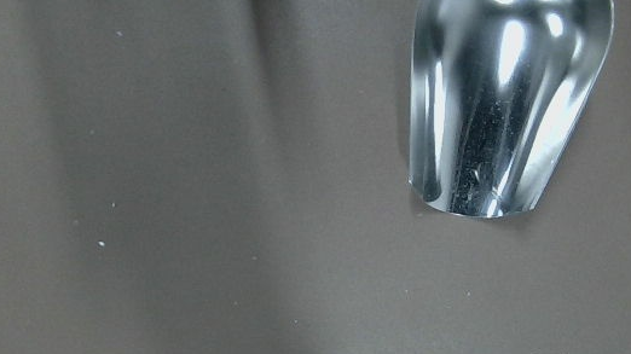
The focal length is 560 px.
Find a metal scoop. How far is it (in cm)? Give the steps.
Location: (510, 44)
Edge pixels: (412, 73), (596, 76)
Size in the image = sqrt((596 - 412)^2 + (76 - 73)^2) = 184 px
Real size: about 9.3 cm
Distance from the camera = focal length * real size / size in the image = 560 * 9.3 / 184 = 28.3 cm
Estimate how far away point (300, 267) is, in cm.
32.0
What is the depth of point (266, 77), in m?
0.311
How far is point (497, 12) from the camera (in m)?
0.281
